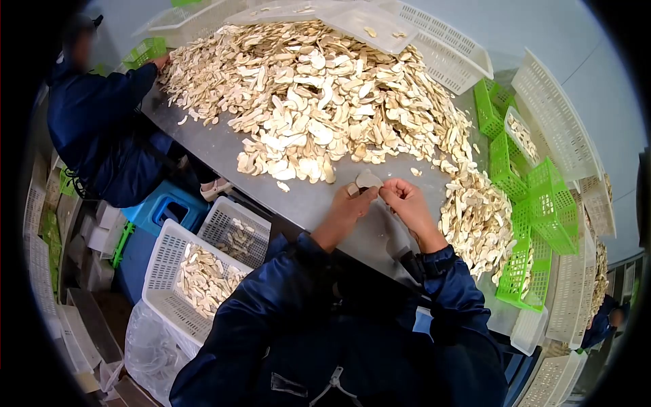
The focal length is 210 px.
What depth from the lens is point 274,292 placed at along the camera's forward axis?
32.7 cm

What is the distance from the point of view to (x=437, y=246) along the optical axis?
33.1 centimetres

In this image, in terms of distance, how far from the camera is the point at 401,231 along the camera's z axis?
1.483ft

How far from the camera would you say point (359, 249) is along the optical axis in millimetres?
425

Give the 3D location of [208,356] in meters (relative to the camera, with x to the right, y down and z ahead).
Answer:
(-0.157, 0.190, 0.163)

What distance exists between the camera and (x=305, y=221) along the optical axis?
1.420 feet

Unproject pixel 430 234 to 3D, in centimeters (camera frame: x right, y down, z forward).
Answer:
(16.3, 5.8, 33.2)

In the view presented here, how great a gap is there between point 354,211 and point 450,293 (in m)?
0.241

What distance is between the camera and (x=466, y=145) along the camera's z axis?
54.3 centimetres

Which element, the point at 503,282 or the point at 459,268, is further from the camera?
the point at 503,282

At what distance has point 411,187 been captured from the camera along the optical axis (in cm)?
37.1

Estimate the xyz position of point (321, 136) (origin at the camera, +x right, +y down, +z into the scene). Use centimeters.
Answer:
(-3.4, -14.1, 43.6)

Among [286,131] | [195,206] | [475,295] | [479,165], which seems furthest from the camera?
[195,206]

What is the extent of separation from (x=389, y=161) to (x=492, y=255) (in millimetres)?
389

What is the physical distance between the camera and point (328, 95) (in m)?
0.414

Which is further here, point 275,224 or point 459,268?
point 275,224

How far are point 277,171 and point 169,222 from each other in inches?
24.12

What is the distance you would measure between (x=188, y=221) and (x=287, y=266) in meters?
0.929

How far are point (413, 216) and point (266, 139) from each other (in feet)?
1.114

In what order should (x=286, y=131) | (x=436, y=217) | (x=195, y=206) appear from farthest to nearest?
(x=195, y=206) > (x=436, y=217) > (x=286, y=131)

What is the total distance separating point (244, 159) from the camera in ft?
1.458

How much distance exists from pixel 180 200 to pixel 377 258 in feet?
3.134

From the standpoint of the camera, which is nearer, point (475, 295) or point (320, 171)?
point (475, 295)
